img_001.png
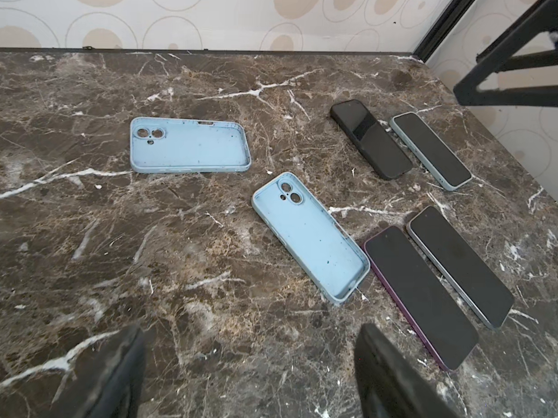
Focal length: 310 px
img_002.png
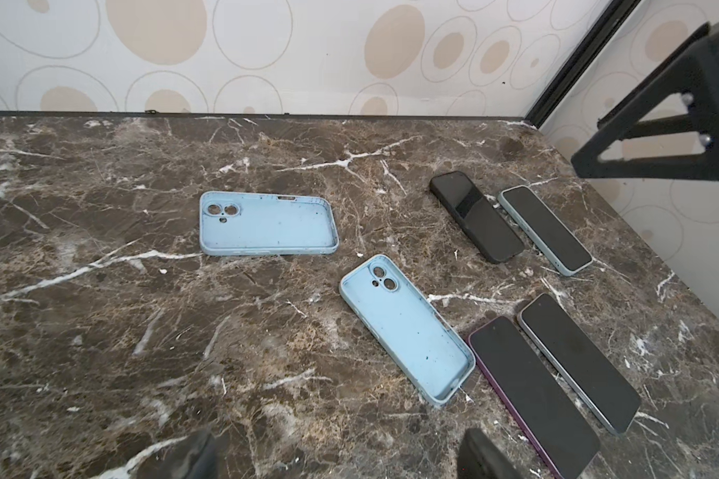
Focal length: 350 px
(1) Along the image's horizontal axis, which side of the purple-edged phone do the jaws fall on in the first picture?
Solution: left
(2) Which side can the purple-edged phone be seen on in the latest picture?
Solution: right
